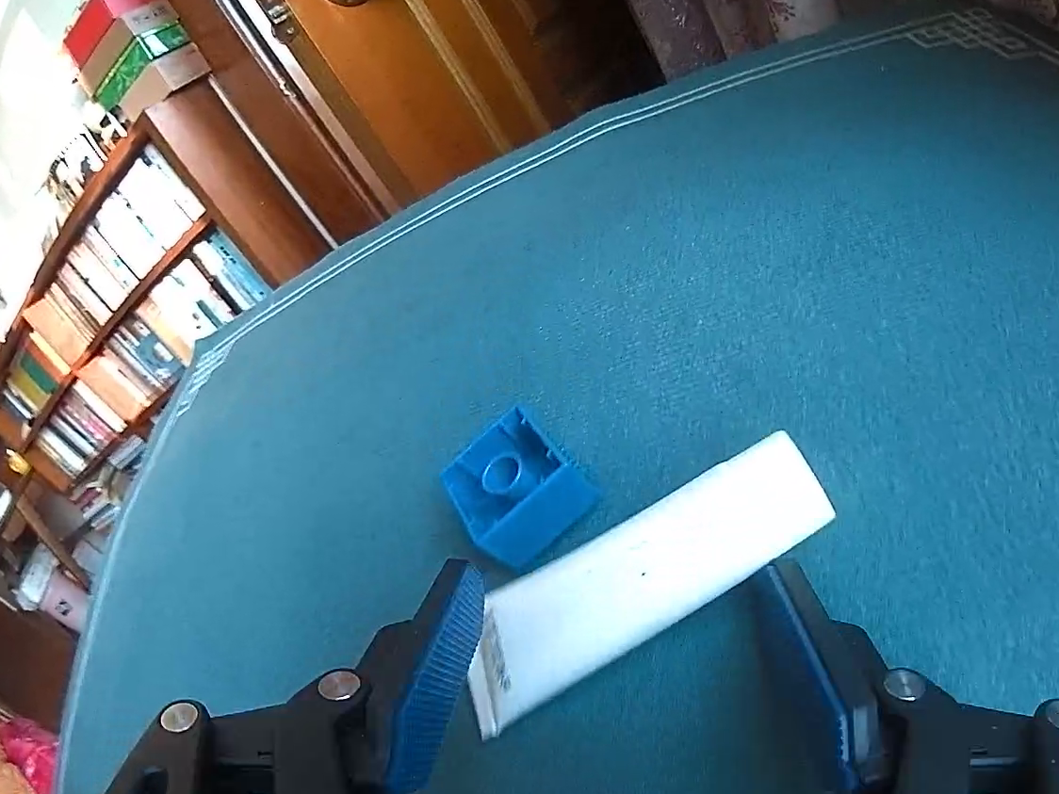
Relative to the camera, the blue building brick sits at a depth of 15cm.
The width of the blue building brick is 3cm.
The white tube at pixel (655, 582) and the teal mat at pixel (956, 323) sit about 11cm from each other.
